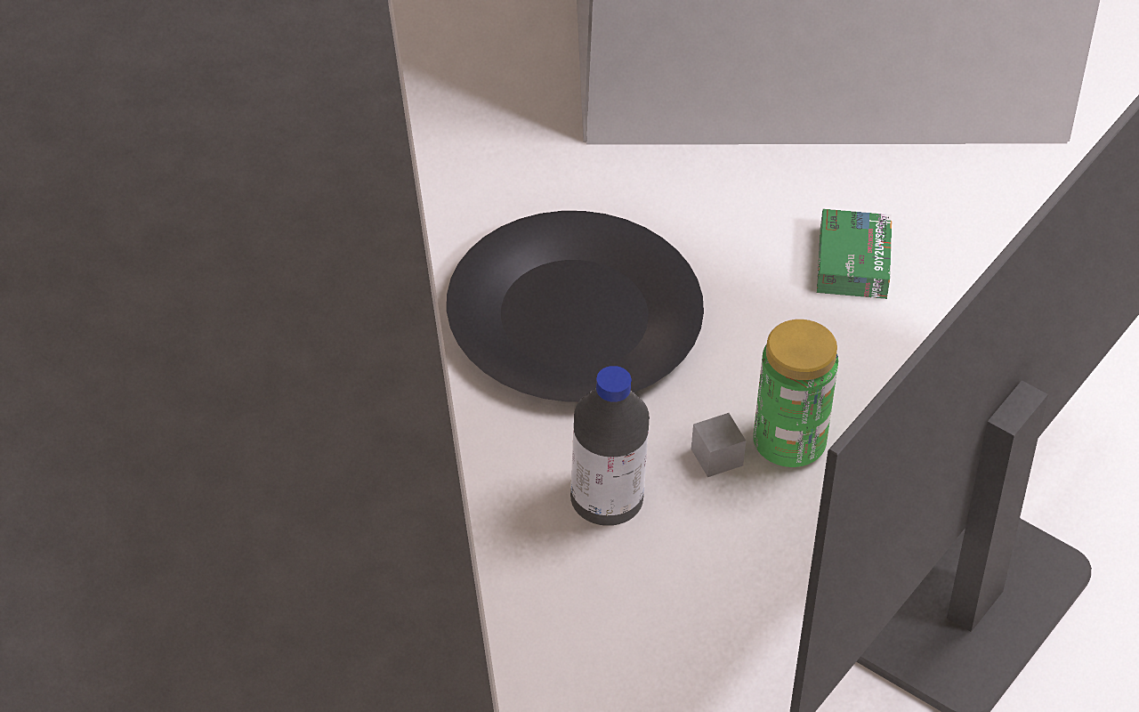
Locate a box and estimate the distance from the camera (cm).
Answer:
(854, 254), 288.8 cm

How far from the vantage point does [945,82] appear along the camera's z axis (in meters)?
2.966

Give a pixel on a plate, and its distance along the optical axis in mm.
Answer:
[574, 303], 2869 mm

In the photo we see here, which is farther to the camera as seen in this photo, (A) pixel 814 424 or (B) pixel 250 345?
(B) pixel 250 345

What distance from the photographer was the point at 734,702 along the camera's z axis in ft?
8.452

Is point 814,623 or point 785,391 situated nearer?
point 814,623

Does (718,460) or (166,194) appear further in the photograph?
(166,194)

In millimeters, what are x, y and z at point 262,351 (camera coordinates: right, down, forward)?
(-383, -5, 3737)

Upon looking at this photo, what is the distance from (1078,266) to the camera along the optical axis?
244.0cm

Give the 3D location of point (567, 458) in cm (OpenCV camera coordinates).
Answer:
(-0.2, 9.4, 274.9)

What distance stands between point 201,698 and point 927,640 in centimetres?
107.8

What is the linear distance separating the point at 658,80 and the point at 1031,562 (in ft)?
2.053

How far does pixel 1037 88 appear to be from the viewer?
2.977 m

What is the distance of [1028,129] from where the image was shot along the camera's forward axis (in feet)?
9.907

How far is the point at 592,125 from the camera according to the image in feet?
9.833

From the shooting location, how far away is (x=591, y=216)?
9.601ft

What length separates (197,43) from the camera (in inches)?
161.47

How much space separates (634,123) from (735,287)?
0.715ft

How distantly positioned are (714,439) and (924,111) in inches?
18.81
